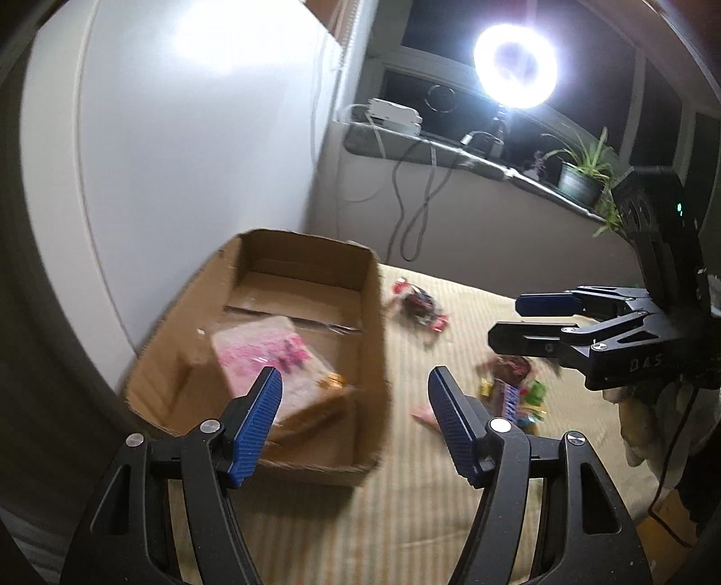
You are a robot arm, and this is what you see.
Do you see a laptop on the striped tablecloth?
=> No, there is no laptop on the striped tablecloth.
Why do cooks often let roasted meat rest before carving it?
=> Resting helps the meat hold on to its juices when it is cut.
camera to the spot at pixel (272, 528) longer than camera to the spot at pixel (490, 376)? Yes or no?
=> No
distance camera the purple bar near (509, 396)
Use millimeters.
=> 235
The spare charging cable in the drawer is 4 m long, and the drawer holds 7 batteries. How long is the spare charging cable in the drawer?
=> 4 m
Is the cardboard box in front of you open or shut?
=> The cardboard box is open at the top.
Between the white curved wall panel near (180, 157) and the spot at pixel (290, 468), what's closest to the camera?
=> spot at pixel (290, 468)
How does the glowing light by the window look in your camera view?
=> Very bright and overexposed
